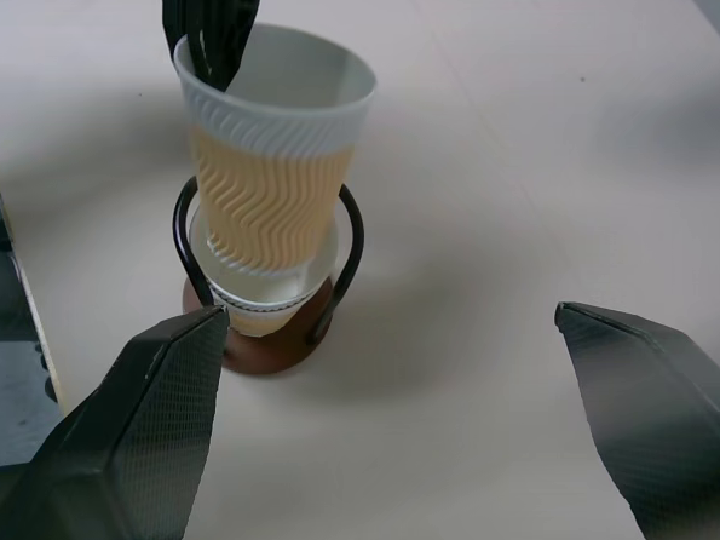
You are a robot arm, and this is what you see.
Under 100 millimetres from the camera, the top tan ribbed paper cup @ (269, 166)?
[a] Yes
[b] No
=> [b] No
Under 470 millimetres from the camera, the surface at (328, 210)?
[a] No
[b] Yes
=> [b] Yes
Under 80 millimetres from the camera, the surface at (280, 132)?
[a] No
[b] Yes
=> [a] No
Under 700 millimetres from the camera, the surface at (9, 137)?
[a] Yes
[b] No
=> [a] Yes
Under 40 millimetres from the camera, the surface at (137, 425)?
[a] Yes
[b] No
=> [b] No
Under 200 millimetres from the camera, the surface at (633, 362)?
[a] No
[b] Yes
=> [b] Yes
